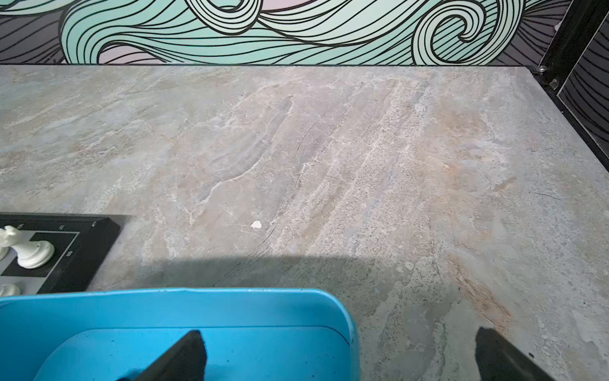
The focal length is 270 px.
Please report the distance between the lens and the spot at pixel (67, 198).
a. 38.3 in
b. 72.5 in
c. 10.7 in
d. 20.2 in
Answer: c
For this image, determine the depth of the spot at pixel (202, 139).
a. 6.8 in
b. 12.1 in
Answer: b
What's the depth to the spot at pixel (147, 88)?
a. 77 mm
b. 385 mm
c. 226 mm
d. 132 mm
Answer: b
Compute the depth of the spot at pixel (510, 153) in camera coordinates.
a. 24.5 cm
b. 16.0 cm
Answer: a
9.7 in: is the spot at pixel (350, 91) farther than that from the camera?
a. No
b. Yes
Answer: b
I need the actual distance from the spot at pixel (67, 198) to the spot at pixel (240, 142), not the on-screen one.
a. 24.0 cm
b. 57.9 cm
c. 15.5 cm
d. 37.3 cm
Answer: c
